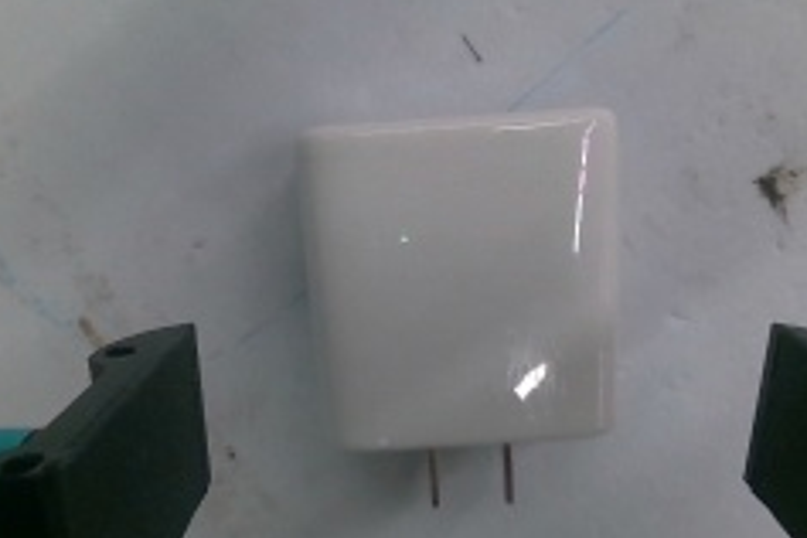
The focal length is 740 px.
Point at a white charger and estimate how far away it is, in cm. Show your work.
Location: (457, 209)
Edge pixels: (457, 122), (471, 445)
Size in pixels = √((471 − 457)² + (445 − 122)²) = 323 px
Physical size ≈ 5.1 cm
Depth = focal length × physical size ÷ size in pixels = 740 × 5.1 ÷ 323 = 11.7 cm
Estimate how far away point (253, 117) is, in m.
0.124
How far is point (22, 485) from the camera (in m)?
0.067
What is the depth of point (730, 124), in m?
0.123
